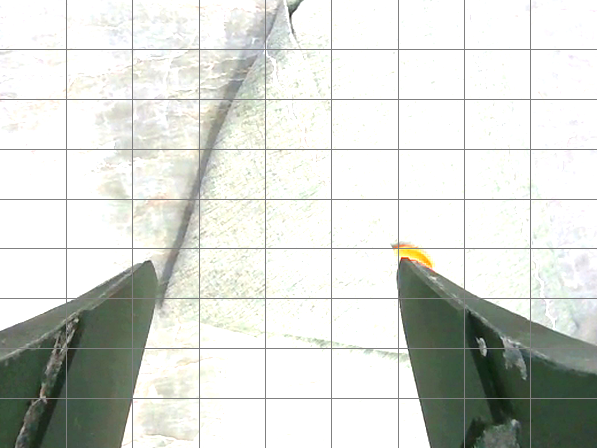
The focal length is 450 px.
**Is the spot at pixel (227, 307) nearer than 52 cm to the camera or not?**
yep

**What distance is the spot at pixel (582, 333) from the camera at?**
Maybe 46.4 cm.

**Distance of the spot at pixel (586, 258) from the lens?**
Close to 45.2 cm.

